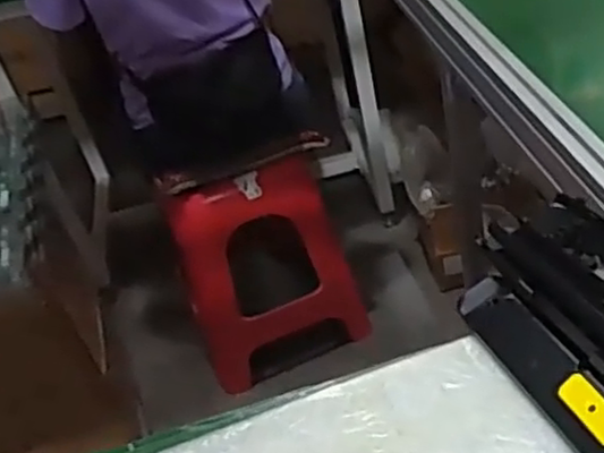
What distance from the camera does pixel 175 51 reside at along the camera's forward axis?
1.538m

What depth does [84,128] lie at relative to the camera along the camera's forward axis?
111.03 inches

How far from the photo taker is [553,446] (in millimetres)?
505

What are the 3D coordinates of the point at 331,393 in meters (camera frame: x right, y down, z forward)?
(0.024, 0.135, 0.623)

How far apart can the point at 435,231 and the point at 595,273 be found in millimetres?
1276

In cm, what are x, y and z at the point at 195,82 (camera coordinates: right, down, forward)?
(-19.0, -26.5, 156.8)

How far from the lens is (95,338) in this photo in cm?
159.3

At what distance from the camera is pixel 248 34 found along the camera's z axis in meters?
1.537

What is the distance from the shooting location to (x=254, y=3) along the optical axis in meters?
1.499

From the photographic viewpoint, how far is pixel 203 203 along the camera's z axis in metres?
1.599

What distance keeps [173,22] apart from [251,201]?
0.354 metres

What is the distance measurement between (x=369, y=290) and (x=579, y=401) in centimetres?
145.0

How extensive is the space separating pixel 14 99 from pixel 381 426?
1.523 metres

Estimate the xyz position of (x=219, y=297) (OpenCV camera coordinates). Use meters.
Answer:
(-0.167, 0.153, 1.686)

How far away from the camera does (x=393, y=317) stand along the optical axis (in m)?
1.984

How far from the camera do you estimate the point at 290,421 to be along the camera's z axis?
23.70 inches
